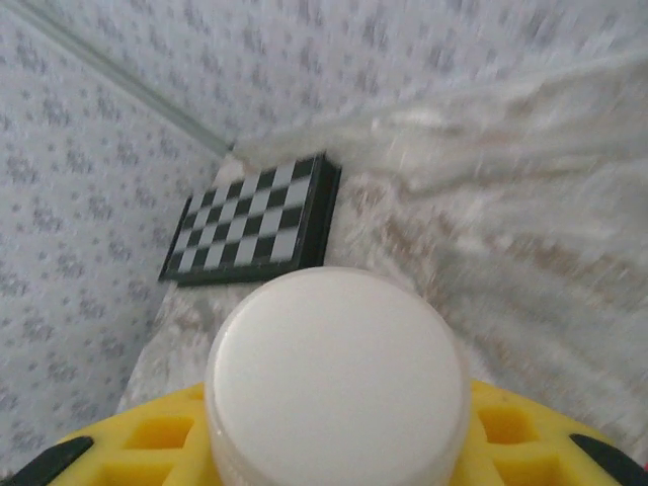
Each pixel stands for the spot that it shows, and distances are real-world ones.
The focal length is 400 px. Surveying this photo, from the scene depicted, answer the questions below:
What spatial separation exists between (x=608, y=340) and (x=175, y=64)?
0.714 meters

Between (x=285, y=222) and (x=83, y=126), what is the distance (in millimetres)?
445

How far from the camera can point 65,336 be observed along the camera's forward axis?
0.690 m

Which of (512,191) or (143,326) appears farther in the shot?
(143,326)

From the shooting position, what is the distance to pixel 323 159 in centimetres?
55.5

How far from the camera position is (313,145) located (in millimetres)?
659

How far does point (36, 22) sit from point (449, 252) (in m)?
0.741

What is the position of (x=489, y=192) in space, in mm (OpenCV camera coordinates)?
(172, -53, 413)

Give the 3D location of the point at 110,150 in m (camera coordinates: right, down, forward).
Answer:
(-0.402, -0.175, 0.735)

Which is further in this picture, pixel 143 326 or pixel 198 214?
pixel 143 326

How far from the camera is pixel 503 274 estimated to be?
1.208ft

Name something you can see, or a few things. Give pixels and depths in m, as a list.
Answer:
- small bottle (338, 391): 0.058 m

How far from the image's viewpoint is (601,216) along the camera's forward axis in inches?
13.19

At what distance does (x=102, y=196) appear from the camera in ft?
2.387

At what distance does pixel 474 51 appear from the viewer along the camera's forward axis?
46.9cm

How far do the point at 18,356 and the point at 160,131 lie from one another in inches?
18.71

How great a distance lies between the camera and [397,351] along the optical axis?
0.062 m

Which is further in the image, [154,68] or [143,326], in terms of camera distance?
[143,326]
